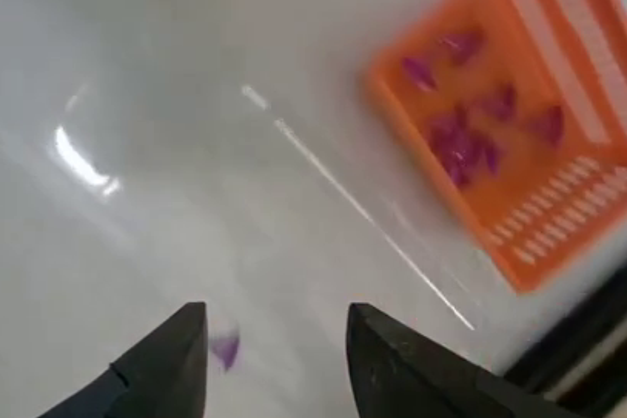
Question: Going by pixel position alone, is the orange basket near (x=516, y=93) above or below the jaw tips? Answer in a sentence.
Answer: In the photo, the orange basket near (x=516, y=93) is above the jaw tips.

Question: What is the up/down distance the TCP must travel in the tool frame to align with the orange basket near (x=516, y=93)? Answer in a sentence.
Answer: Nudge it 4 cm up.

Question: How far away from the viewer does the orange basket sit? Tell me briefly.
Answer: Roughly 29 cm.

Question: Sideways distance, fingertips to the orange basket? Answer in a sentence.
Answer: It comes to 15 cm to the right.

